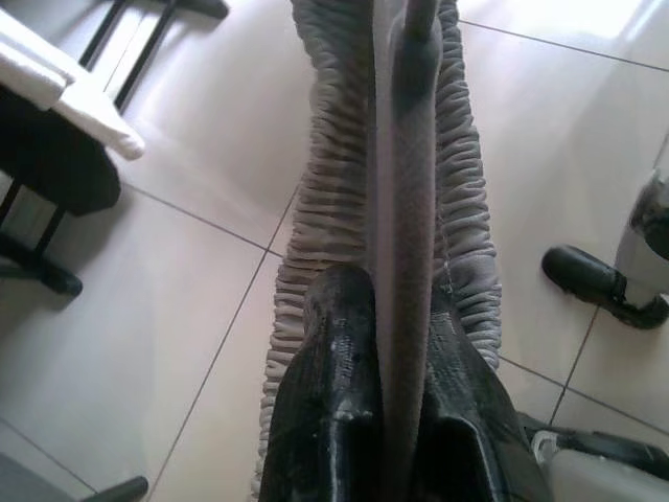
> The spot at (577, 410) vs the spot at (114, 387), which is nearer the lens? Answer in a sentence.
Looking at the spot at (577, 410) and the spot at (114, 387), what sits nearer the lens is the spot at (577, 410).
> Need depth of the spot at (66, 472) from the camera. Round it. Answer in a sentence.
The distance from the camera to the spot at (66, 472) is 84 centimetres.
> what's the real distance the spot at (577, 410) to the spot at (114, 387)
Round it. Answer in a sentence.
As the crow flies, the spot at (577, 410) to the spot at (114, 387) is 84 centimetres.
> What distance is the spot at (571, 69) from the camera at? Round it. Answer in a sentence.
Seen from the camera, the spot at (571, 69) lies at a depth of 71 centimetres.
